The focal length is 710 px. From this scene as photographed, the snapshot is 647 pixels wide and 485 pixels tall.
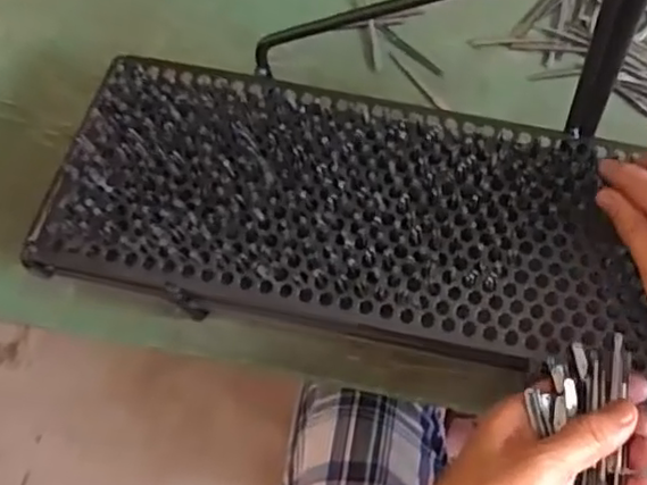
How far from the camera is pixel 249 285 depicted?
429 millimetres

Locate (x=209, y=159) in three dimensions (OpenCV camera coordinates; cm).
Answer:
(-6.5, -5.2, 45.3)

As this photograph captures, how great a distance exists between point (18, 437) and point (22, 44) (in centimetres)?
74.4

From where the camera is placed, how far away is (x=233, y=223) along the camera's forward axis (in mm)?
439

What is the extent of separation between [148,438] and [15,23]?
69.0 centimetres

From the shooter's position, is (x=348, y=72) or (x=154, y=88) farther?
(x=348, y=72)

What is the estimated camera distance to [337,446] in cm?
53.4

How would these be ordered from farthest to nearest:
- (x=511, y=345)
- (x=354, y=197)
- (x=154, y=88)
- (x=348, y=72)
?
(x=348, y=72)
(x=154, y=88)
(x=354, y=197)
(x=511, y=345)

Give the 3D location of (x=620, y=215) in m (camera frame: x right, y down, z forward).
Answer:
(0.155, -0.014, 0.351)

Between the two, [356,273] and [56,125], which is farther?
[56,125]

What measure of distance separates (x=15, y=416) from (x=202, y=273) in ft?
2.846

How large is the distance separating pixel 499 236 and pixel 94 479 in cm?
91.5

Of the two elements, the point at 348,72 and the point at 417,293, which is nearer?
the point at 417,293

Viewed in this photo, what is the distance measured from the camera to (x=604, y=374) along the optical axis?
1.156ft

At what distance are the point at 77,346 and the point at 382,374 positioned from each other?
0.826 meters

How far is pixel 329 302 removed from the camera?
0.415m

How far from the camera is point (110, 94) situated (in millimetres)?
485

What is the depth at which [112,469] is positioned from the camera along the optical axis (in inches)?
45.01

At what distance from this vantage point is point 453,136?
42.4 centimetres

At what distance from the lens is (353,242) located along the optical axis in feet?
1.371

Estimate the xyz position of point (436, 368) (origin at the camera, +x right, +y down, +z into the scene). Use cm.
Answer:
(7.4, 7.9, 45.6)

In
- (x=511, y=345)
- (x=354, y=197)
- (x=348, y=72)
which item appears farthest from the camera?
(x=348, y=72)

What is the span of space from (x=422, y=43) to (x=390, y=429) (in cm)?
29.0
